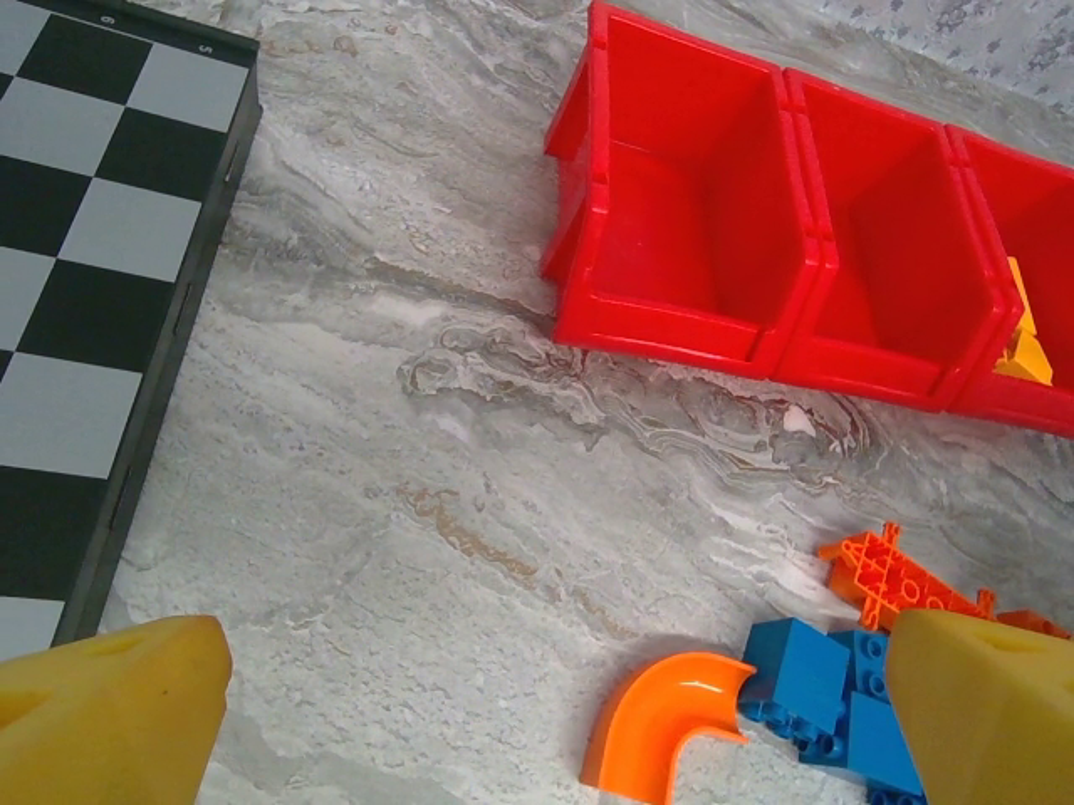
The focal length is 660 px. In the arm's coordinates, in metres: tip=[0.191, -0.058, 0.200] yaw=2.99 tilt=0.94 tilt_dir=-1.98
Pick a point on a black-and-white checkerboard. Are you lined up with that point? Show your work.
Black-and-white checkerboard: pixel (128, 101)
Where the gripper would land if lowered vertically: (393, 694)
Gap right in the picture ~ -0.140 m
Gap up in the picture ~ 0.225 m
Picture right, in the arm's axes = (cos(yaw), sin(yaw)) = (cos(2.99), sin(2.99)) = (-0.989, 0.151)
Picture up, in the arm's axes = (-sin(yaw), cos(yaw)) = (-0.151, -0.989)
Move = gap right * picture right + gap up * picture up = -0.140 * (-0.989, 0.151) + 0.225 * (-0.151, -0.989) = (0.104, -0.244) m
New position = tip + move = (0.191, -0.058) + (0.104, -0.244) = (0.295, -0.302) m
Length of the move = sqrt(0.104**2 + (-0.244)**2) = 0.265 m
Lined up (within 0.02 m)? 0.265 >= 0.02, so no
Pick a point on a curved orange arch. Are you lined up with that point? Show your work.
Curved orange arch: pixel (677, 700)
Where the gripper would land if lowered vertically: (393, 694)
Gap right in the picture ~ 0.119 m
Gap up in the picture ~ -0.001 m
Picture right, in the arm's axes = (cos(yaw), sin(yaw)) = (cos(2.99), sin(2.99)) = (-0.989, 0.151)
Picture up, in the arm's axes = (-sin(yaw), cos(yaw)) = (-0.151, -0.989)
Move = gap right * picture right + gap up * picture up = 0.119 * (-0.989, 0.151) + (-0.001) * (-0.151, -0.989) = (-0.118, 0.019) m
New position = tip + move = (0.191, -0.058) + (-0.118, 0.019) = (0.073, -0.039) m
Length of the move = sqrt((-0.118)**2 + 0.019**2) = 0.120 m
Lined up (within 0.02 m)? 0.120 >= 0.02, so no
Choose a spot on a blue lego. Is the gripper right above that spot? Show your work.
Blue lego: pixel (792, 695)
Where the gripper would land if lowered vertically: (393, 694)
Gap right in the picture ~ 0.164 m
Gap up in the picture ~ 0.001 m
Picture right, in the arm's axes = (cos(yaw), sin(yaw)) = (cos(2.99), sin(2.99)) = (-0.989, 0.151)
Picture up, in the arm's axes = (-sin(yaw), cos(yaw)) = (-0.151, -0.989)
Move = gap right * picture right + gap up * picture up = 0.164 * (-0.989, 0.151) + 0.001 * (-0.151, -0.989) = (-0.162, 0.024) m
New position = tip + move = (0.191, -0.058) + (-0.162, 0.024) = (0.029, -0.034) m
Length of the move = sqrt((-0.162)**2 + 0.024**2) = 0.164 m
Lined up (within 0.02 m)? 0.164 >= 0.02, so no
